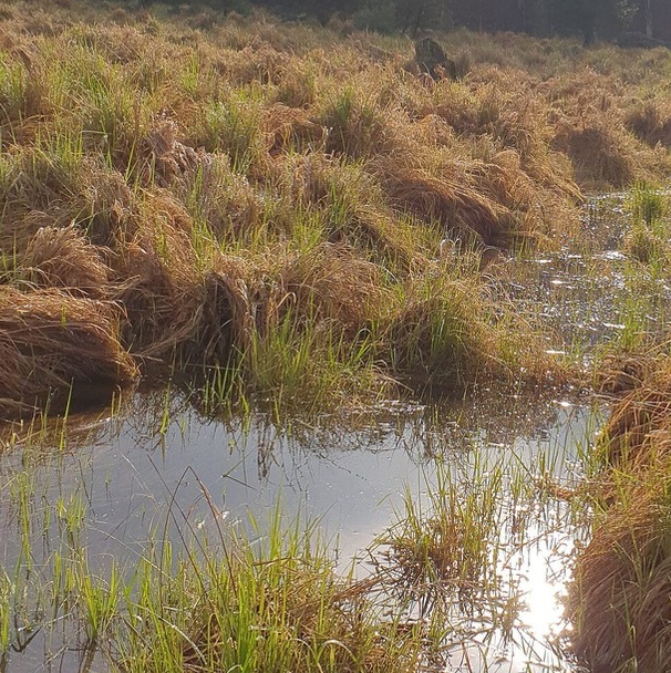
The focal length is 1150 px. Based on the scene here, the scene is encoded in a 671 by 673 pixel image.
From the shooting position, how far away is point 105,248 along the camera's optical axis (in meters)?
5.64

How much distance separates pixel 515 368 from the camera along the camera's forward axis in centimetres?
503

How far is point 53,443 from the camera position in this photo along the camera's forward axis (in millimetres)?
4316

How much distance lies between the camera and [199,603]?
9.28ft

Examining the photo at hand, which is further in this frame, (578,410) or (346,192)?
(346,192)

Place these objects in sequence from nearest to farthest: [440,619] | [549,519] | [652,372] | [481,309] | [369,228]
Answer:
[440,619]
[549,519]
[652,372]
[481,309]
[369,228]

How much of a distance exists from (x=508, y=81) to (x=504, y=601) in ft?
38.4

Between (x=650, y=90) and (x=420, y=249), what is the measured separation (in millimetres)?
10588

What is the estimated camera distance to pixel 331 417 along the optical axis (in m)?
4.60

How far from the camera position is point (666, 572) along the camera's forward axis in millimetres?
3018

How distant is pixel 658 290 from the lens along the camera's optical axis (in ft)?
20.5

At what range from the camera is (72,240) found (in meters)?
5.48

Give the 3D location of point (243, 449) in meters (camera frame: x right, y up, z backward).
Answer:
(-0.33, -0.40, -4.29)

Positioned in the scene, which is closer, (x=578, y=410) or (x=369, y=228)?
(x=578, y=410)

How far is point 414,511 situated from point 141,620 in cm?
108

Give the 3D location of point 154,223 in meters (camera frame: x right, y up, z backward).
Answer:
(-0.89, 0.57, -5.79)

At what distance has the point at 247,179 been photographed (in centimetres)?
705

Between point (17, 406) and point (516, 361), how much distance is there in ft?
6.74

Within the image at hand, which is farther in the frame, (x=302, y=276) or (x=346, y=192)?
(x=346, y=192)

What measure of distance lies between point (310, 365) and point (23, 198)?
198 centimetres

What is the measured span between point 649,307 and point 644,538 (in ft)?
9.76

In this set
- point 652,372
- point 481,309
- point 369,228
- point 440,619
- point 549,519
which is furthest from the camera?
point 369,228

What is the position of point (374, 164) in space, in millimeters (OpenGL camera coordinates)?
(264, 1170, -7752)
